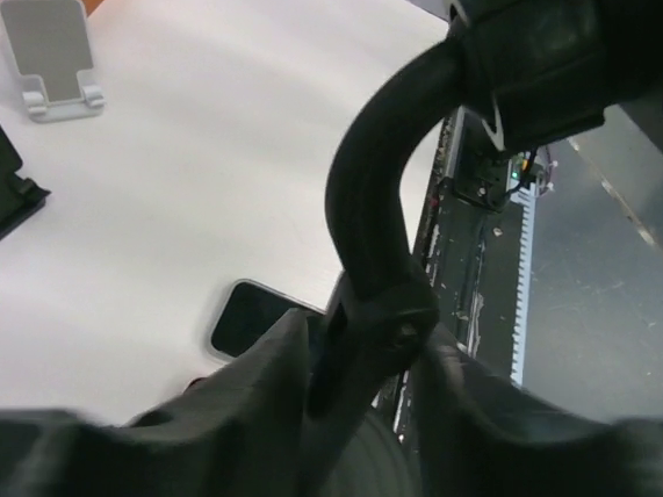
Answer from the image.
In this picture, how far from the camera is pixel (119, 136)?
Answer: 50.5 centimetres
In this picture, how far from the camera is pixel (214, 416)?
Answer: 7.6 centimetres
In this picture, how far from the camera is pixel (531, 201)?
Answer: 63.6 centimetres
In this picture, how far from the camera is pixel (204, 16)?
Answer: 61.8 centimetres
